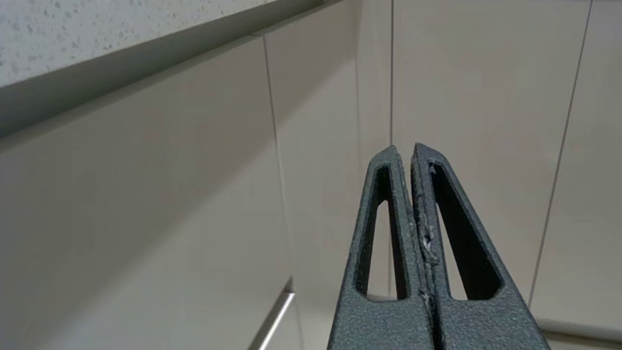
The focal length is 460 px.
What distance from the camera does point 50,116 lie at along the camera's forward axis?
0.942 ft

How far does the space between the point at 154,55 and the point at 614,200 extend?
81.8 cm

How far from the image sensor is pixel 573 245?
0.865 meters

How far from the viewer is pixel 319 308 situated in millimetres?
743

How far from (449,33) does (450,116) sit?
152 millimetres

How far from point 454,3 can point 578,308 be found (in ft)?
2.308

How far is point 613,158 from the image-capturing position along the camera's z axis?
0.758 m

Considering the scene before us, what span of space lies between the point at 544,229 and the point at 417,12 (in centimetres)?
49.7

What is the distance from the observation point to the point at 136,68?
0.349 m

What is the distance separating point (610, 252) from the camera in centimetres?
84.6

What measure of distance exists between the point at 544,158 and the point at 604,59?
20.1 cm

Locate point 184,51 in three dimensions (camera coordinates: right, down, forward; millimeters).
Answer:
(-103, -101, 399)

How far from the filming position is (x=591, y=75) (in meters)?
0.721

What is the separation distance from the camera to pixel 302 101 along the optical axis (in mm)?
602

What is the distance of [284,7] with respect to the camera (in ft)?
1.936

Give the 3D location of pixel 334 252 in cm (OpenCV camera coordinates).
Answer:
(4.2, 13.4, 78.3)

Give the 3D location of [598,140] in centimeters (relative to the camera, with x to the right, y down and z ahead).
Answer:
(50.5, -6.2, 75.5)

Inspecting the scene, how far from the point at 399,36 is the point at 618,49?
0.360 metres
